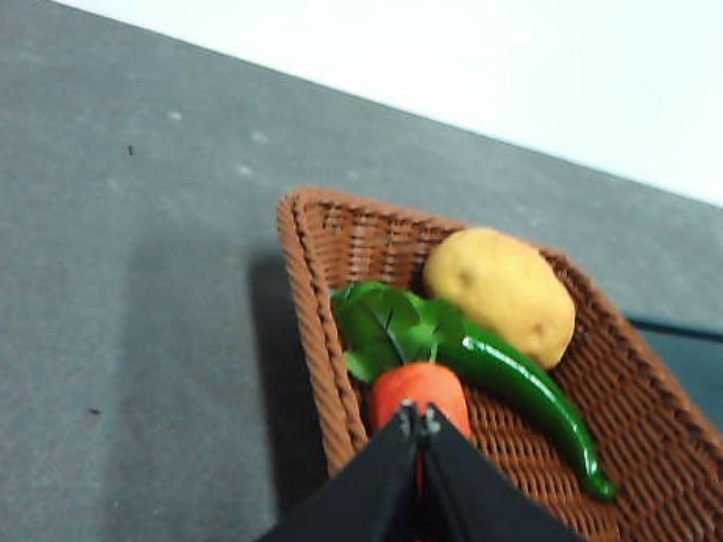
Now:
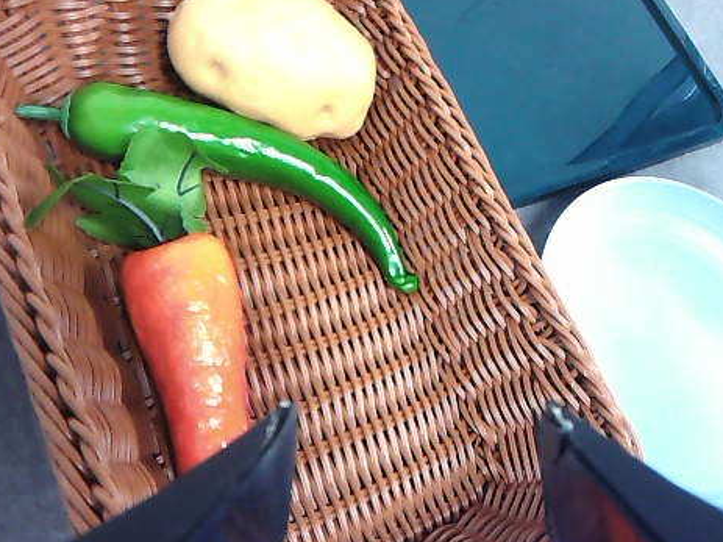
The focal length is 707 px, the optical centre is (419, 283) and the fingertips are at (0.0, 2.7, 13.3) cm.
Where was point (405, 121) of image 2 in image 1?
[599, 359]
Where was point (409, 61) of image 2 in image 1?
[603, 315]
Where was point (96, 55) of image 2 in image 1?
[365, 275]
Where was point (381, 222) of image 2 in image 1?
[580, 429]
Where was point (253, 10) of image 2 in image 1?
[494, 244]
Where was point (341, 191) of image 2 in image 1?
[546, 392]
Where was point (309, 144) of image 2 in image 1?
[522, 355]
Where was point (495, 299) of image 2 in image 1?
[702, 499]
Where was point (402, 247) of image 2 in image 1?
[599, 456]
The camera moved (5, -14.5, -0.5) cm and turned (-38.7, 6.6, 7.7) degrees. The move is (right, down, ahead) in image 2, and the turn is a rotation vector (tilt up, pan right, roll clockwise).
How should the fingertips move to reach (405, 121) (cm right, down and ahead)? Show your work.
In image 1: (599, 359)
Lens distortion: small
Corrected for the turn = (599, 359) rotated by (38.7, -6.6, -7.7) degrees = (510, -189)
Shift in y = -189 - 121 = -310 px
Pixels from centre = -189 - 283 = -472 px
Depth = (focal length × move down - pixels from centre × move ahead) / shift = (707 × (-14.5) - (-472) × (-0.5)) / (-310) = (-10251.5 - 236) / (-310) = -10487.5 / (-310) = 33.8 cm
Right of the camera = (x - centre x) × depth / focal length = (405 - 419) × 33.8 / 707 = -0.7 cm
Down from the camera = (y - centre y) × depth / focal length = (121 - 283) × 33.8 / 707 = -7.7 cm
From the fingertips = (right, down, depth) - fingertips = (-0.7, -7.7, 33.8) - (0.0, 2.7, 13.3) = (-0.7, -10.4, 20.5) cm
Between the fingers? no
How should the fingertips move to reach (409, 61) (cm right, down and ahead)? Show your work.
In image 1: (603, 315)
Lens distortion: small
Corrected for the turn = (603, 315) rotated by (38.7, -6.6, -7.7) degrees = (514, -253)
Shift in y = -253 - 61 = -314 px
Pixels from centre = -253 - 283 = -536 px
Depth = (focal length × move down - pixels from centre × move ahead) / shift = (707 × (-14.5) - (-536) × (-0.5)) / (-314) = (-10251.5 - 268) / (-314) = -10519.5 / (-314) = 33.5 cm
Right of the camera = (x - centre x) × depth / focal length = (409 - 419) × 33.5 / 707 = -0.5 cm
Down from the camera = (y - centre y) × depth / focal length = (61 - 283) × 33.5 / 707 = -10.5 cm
From the fingertips = (right, down, depth) - fingertips = (-0.5, -10.5, 33.5) - (0.0, 2.7, 13.3) = (-0.5, -13.2, 20.2) cm
Between the fingers? no
